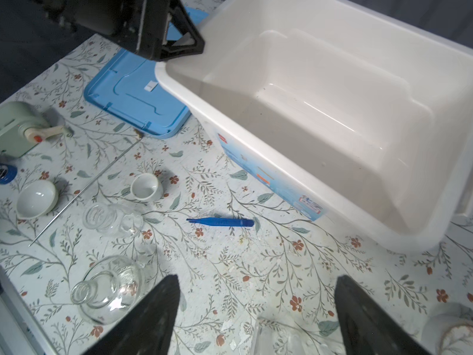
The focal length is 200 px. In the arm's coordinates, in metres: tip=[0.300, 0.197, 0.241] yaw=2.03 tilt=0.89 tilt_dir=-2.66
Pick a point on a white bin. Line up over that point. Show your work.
White bin: pixel (346, 104)
Spot straight below the gripper: (259, 274)
Error right in the image ≈ 0.154 m
Error up in the image ≈ 0.251 m
Image right, in the arm's axes = (cos(yaw), sin(yaw)) = (cos(2.03), sin(2.03)) = (-0.443, 0.896)
Image up, in the arm's axes = (-sin(yaw), cos(yaw)) = (-0.896, -0.443)
Move = error right · image right + error up · image up = 0.154 · (-0.443, 0.896) + 0.251 · (-0.896, -0.443) = (-0.293, 0.027) m
Target = tip + move = (0.300, 0.197) + (-0.293, 0.027) = (0.007, 0.224) m
Length of the move = √((-0.293)² + 0.027²) = 0.294 m
Lined up already (within 0.02 m)? 0.294 ≥ 0.02, so no
